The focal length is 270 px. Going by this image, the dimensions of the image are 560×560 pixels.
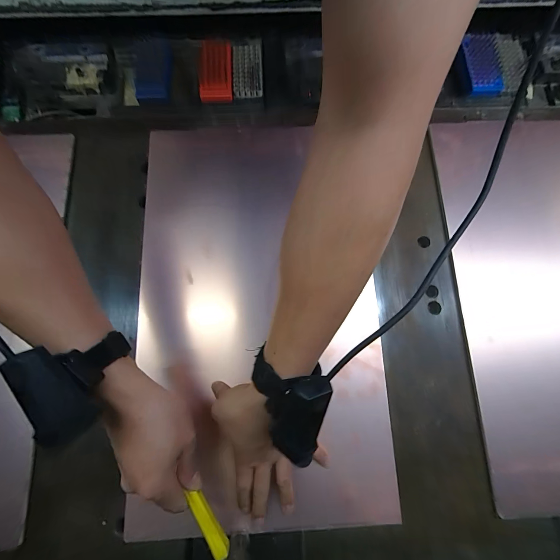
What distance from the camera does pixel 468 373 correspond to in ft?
1.272

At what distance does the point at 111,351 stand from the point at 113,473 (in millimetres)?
242

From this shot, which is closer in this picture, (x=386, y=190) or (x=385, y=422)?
(x=386, y=190)

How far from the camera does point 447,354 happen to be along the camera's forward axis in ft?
1.292

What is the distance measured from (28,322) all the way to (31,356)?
1.67 inches

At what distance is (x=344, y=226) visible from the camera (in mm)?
185

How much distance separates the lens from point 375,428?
37.1 cm

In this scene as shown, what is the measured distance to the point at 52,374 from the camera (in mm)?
203

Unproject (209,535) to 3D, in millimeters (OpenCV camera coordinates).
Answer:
(-74, 267, 286)

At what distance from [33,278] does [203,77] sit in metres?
0.427

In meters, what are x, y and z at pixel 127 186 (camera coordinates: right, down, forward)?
(-0.248, -0.152, 0.445)

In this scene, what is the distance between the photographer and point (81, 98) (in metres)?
0.526

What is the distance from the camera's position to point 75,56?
49.5cm

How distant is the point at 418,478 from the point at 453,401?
113 millimetres

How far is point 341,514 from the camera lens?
13.59 inches

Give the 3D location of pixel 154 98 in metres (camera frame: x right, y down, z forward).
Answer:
(-0.222, -0.322, 0.485)

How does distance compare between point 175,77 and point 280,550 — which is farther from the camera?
point 175,77

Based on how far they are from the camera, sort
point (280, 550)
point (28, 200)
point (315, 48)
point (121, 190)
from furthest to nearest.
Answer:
1. point (315, 48)
2. point (121, 190)
3. point (280, 550)
4. point (28, 200)

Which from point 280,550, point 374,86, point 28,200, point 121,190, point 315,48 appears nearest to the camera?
point 374,86

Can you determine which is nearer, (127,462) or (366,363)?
(127,462)

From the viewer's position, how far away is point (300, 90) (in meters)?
0.492

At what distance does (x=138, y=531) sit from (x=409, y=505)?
34.7cm

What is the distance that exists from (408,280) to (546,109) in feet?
1.459
